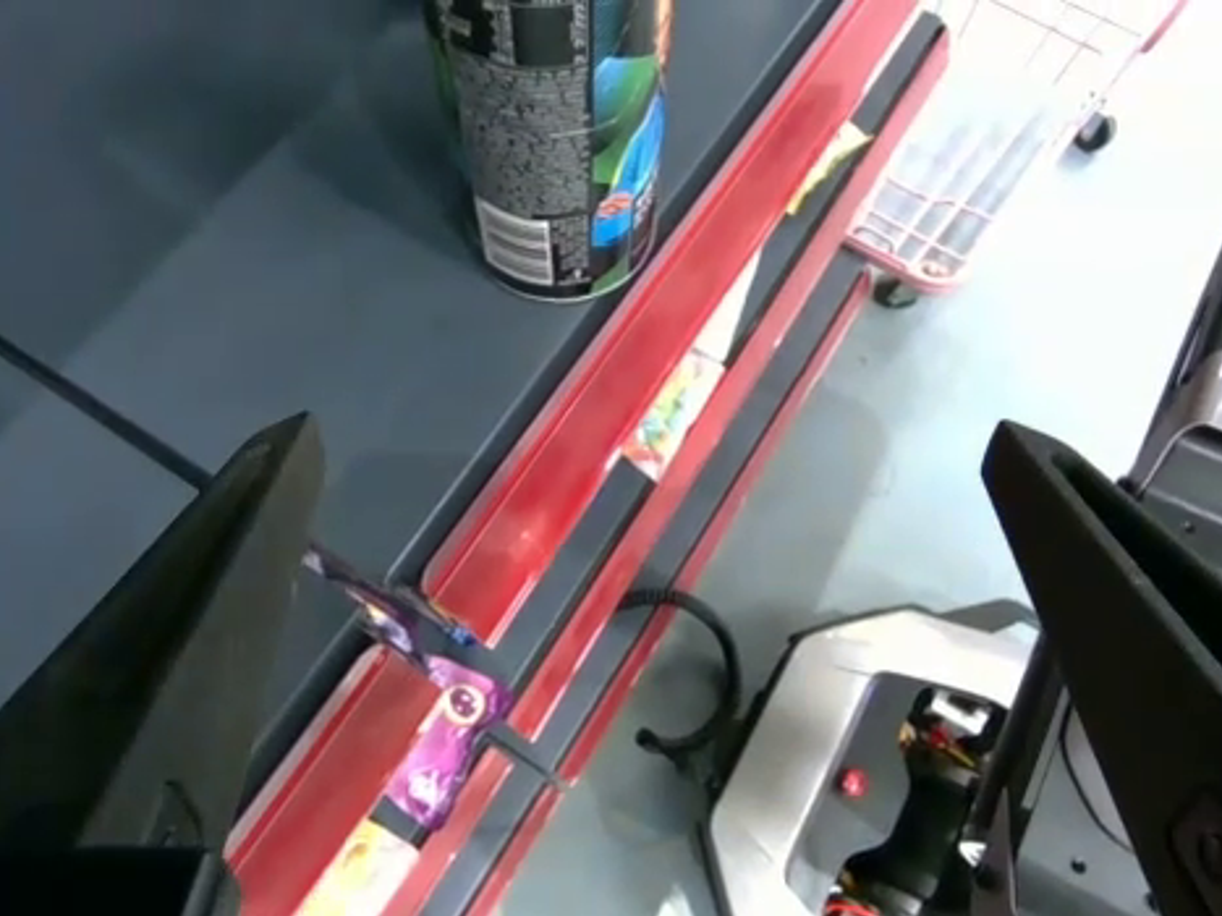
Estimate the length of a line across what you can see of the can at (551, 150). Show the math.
Real span ≈ 6.0 cm
Edges: (461, 150), (660, 150)
Span in the image = 660 - 461 = 199 px
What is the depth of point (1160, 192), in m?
1.529
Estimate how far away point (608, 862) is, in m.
1.047
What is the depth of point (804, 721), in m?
0.980
